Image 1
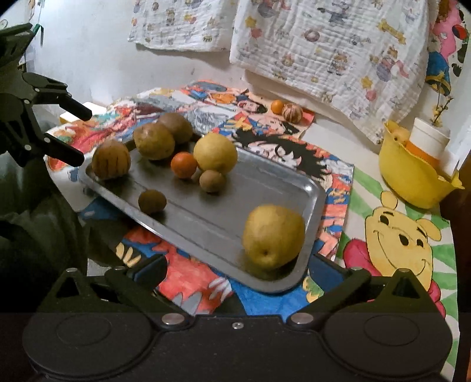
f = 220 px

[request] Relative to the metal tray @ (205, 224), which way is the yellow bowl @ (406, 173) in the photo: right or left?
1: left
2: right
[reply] 2: right
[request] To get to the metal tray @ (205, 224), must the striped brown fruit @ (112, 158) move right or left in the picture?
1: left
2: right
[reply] 2: right
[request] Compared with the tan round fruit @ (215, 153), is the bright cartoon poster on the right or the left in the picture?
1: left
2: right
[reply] 2: right
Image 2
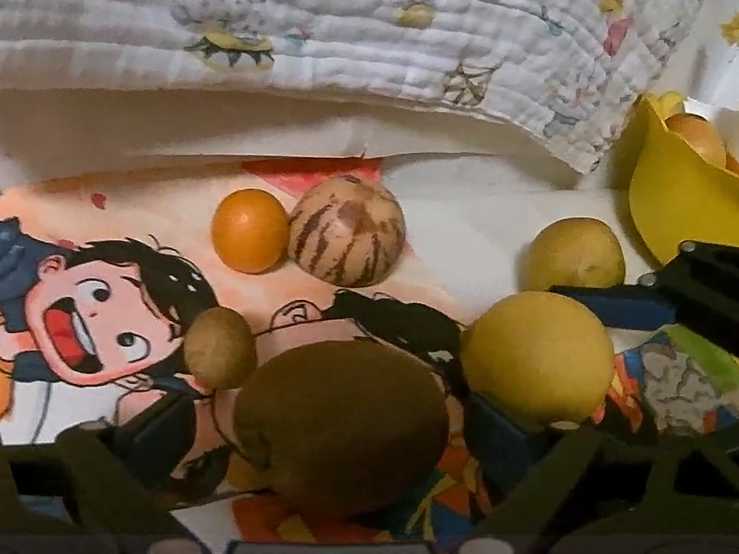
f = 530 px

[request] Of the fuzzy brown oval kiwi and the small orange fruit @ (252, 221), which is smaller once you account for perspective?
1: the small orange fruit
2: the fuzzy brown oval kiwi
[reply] 1: the small orange fruit
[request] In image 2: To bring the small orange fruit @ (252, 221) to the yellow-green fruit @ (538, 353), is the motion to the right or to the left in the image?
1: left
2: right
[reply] 2: right
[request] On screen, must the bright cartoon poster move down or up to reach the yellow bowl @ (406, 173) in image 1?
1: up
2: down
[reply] 1: up
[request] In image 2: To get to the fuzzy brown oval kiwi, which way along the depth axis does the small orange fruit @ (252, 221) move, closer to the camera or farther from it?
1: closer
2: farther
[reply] 1: closer
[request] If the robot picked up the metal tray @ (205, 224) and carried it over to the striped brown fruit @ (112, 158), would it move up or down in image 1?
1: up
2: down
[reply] 1: up
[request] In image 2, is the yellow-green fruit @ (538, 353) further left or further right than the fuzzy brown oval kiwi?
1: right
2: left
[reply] 1: right
